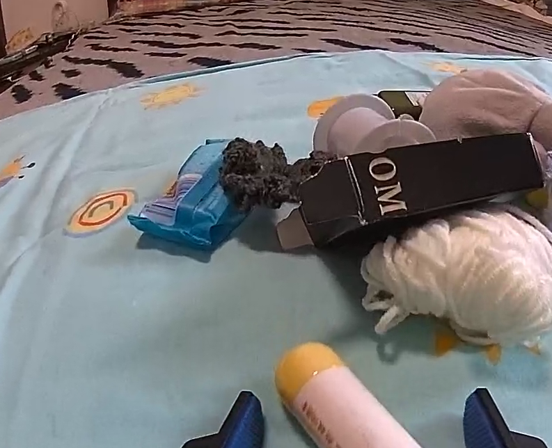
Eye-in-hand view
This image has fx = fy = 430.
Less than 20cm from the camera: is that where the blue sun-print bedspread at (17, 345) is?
Yes.

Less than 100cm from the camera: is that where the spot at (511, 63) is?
Yes.

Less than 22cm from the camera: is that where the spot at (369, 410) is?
Yes.

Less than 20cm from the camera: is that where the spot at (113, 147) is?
No.

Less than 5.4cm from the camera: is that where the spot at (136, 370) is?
No.

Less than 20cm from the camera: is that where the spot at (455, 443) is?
Yes.

